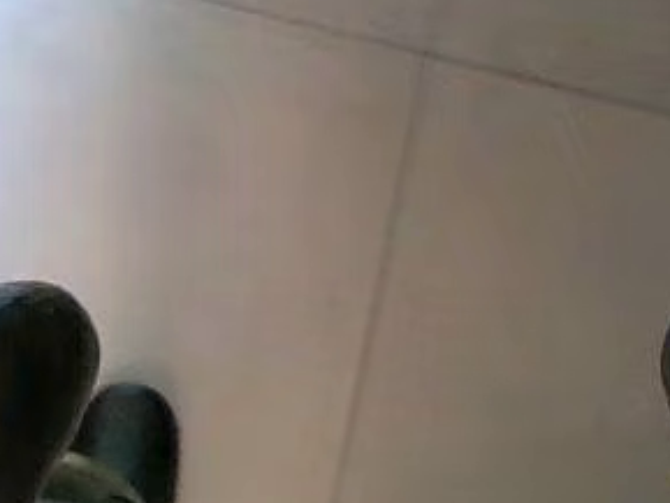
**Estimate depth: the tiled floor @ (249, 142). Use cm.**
61.5 cm

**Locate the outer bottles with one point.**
outer bottles not found

